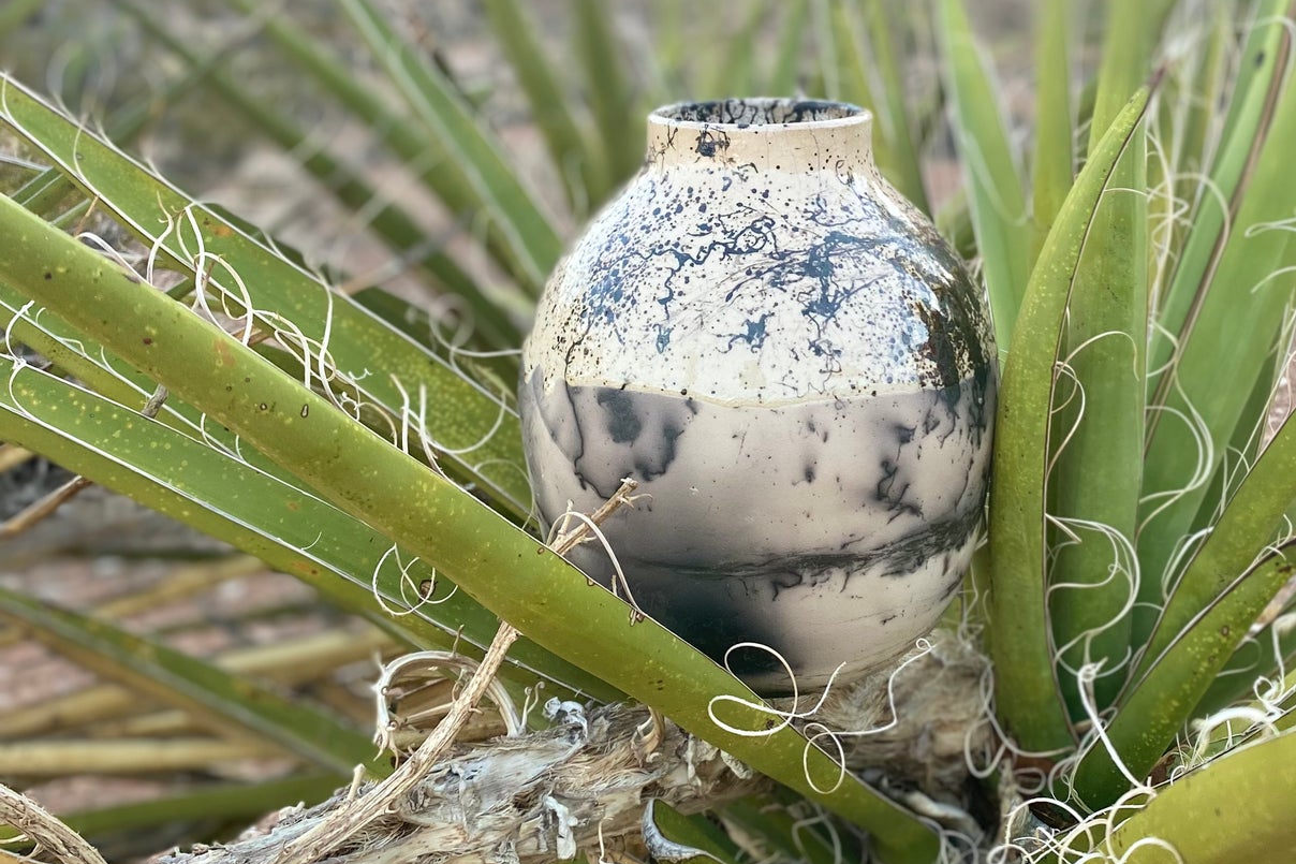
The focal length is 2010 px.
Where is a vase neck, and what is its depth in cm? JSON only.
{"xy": [761, 135], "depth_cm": 45.8}
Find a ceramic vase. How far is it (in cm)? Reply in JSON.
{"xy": [765, 393], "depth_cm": 43.2}
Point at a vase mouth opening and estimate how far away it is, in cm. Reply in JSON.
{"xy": [761, 114], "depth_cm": 51.0}
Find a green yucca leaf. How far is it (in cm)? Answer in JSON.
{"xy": [1271, 223], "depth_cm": 49.5}
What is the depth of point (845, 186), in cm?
46.8
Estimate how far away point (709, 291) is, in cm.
44.4
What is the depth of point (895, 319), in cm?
44.6
